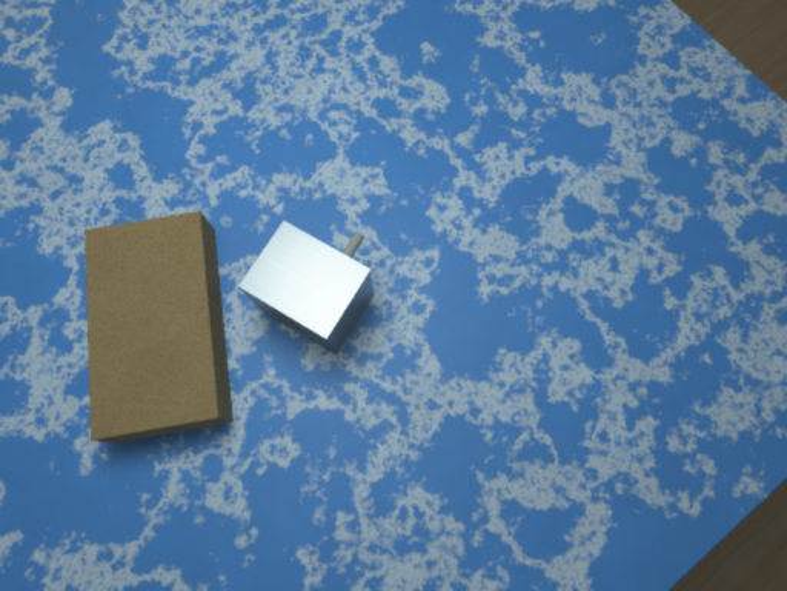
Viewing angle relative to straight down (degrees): 16 degrees
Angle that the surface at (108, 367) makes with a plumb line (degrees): 90 degrees
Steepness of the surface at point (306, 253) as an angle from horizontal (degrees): 0 degrees
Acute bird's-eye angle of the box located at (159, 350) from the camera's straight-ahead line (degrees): 8 degrees
